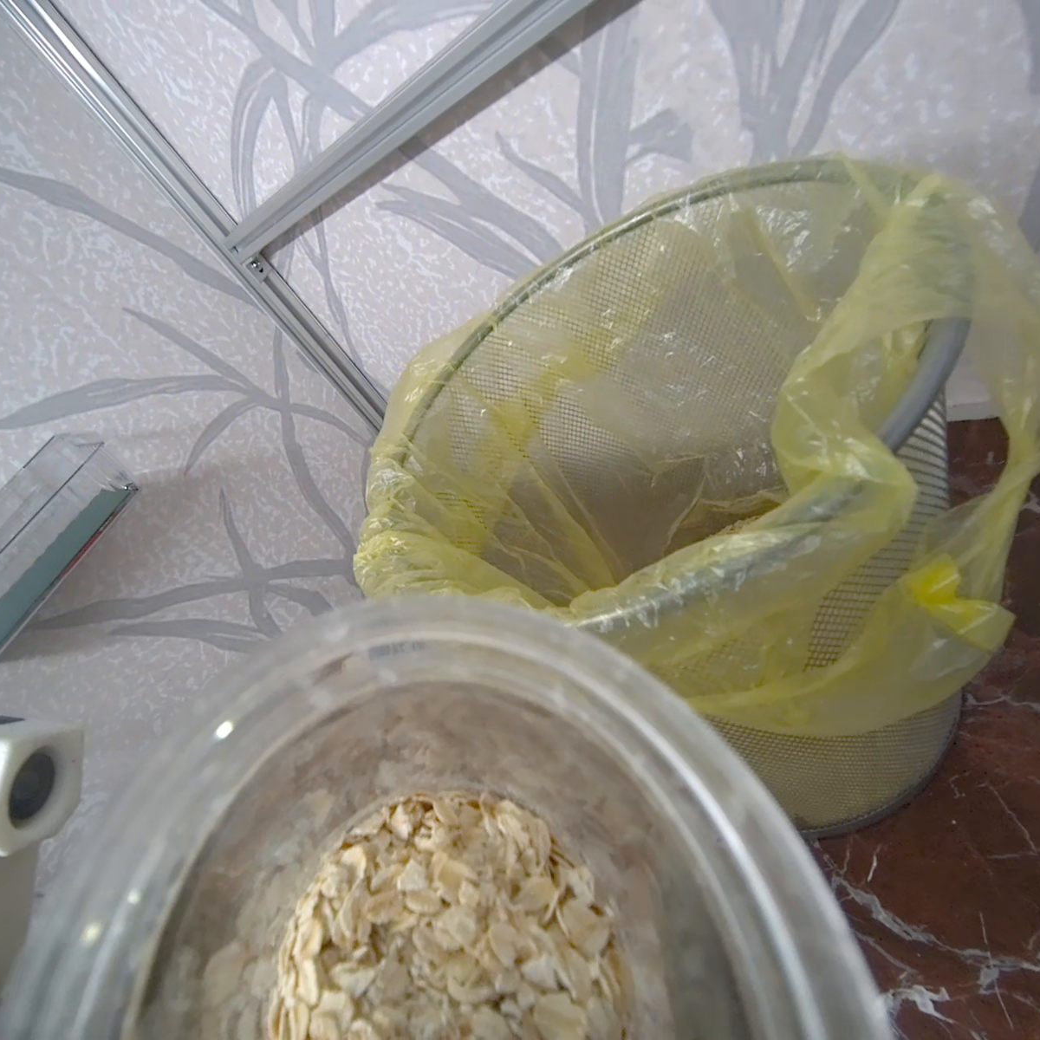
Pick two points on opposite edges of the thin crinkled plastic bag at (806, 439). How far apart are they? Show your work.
Real size ~ 27.9 cm
Edges: (472, 320), (1016, 514)
Size in the image = sqrt((1016 - 472)**2 + (514 - 320)**2) = 578 px
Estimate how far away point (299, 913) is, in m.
0.098
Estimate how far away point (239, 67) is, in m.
0.548
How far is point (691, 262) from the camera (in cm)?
33.6
